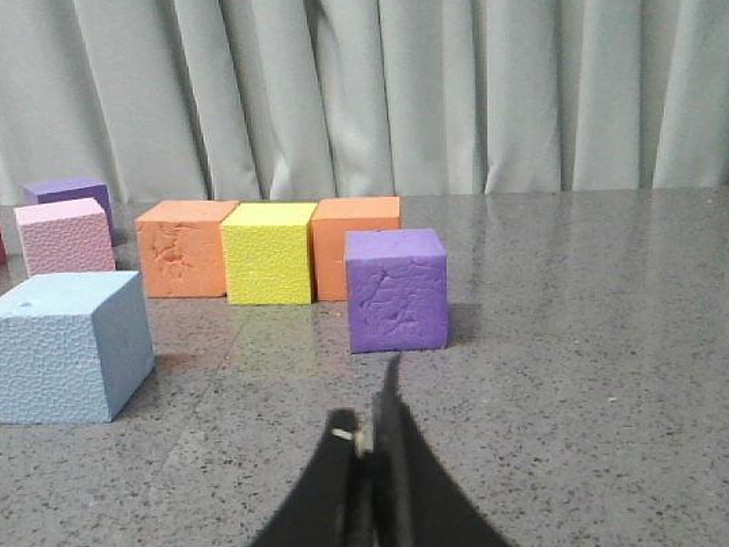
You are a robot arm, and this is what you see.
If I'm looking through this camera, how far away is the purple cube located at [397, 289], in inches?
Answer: 15.0
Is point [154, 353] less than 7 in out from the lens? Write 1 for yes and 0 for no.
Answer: 0
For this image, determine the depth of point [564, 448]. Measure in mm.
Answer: 299
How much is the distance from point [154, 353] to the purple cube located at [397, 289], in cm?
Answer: 14.7
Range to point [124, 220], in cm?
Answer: 71.7
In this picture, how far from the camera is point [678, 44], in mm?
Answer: 701
